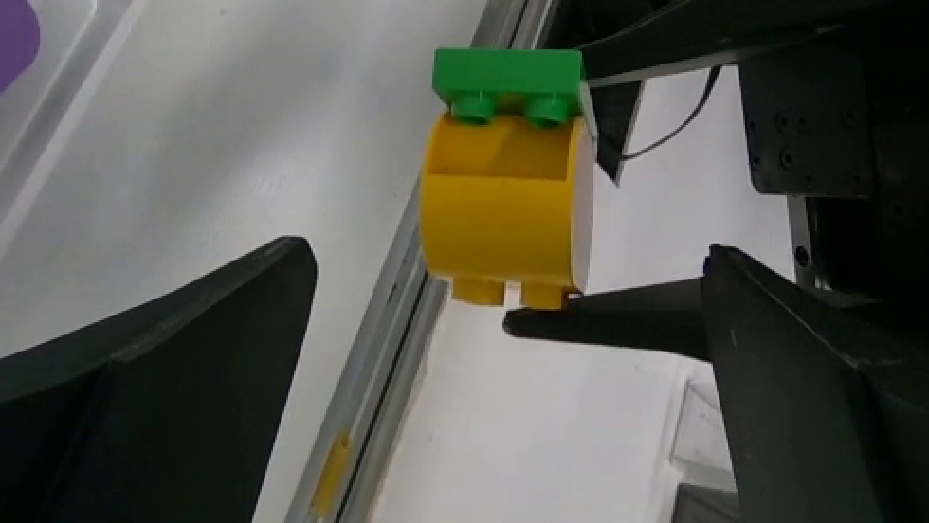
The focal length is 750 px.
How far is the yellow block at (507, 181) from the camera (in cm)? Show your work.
Physical size ≈ 3.7 cm
Opposite edges: (505, 284), (509, 115)
Size in pixels = √((509 - 505)² + (284 - 115)²) = 169 px
Depth = focal length × physical size / size in pixels = 750 × 3.7 / 169 = 16.4 cm
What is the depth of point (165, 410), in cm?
9.2
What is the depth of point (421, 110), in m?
0.42
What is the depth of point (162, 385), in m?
0.09
